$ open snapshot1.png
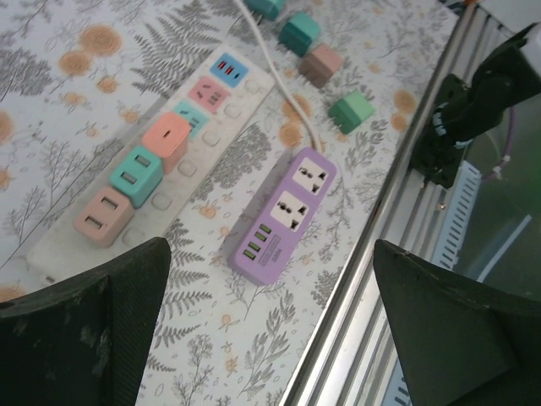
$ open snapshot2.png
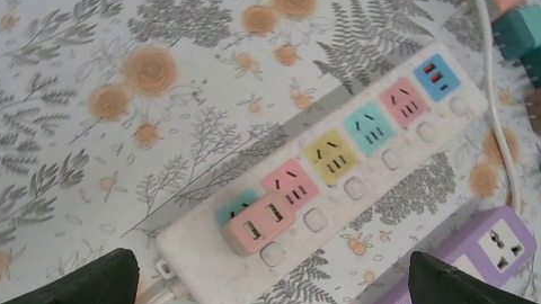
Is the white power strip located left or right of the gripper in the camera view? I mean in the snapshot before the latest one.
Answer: left
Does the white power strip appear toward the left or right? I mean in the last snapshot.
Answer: right
